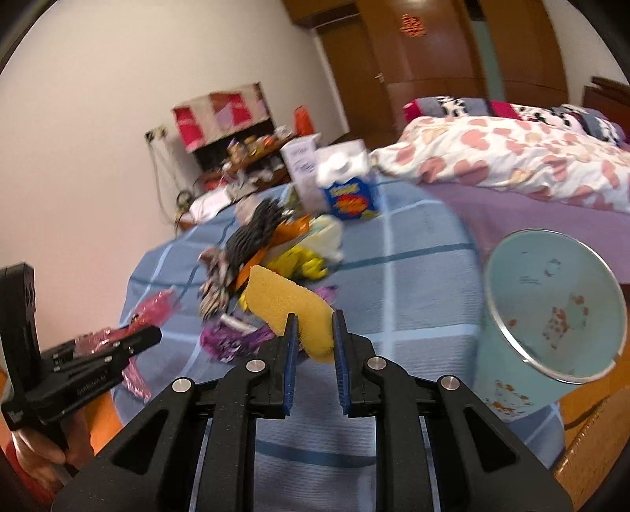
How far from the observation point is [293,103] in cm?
250.6

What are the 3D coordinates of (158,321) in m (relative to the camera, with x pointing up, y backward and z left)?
(-0.059, -0.189, 0.143)

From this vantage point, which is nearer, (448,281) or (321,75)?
(448,281)

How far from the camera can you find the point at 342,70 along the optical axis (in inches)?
117.92

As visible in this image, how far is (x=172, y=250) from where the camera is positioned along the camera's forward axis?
1.437 ft

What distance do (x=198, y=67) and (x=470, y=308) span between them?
229.9 centimetres

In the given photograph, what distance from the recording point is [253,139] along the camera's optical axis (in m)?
1.633

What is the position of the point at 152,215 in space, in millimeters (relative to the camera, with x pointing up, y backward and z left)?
(286, -1345, 1056)

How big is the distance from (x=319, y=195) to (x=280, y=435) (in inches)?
13.52

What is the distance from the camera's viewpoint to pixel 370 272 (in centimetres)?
26.1

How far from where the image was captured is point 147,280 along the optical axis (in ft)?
1.312

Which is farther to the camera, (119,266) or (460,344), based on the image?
(119,266)

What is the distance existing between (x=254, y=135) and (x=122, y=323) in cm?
187.9

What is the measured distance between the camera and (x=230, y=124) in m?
1.591

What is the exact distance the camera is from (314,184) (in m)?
0.383

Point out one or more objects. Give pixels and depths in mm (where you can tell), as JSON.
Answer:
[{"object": "yellow sponge", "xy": [289, 305], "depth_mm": 126}, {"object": "bin", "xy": [551, 307]}]

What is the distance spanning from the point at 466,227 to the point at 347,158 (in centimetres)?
18.1

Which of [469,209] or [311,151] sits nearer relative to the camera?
[311,151]
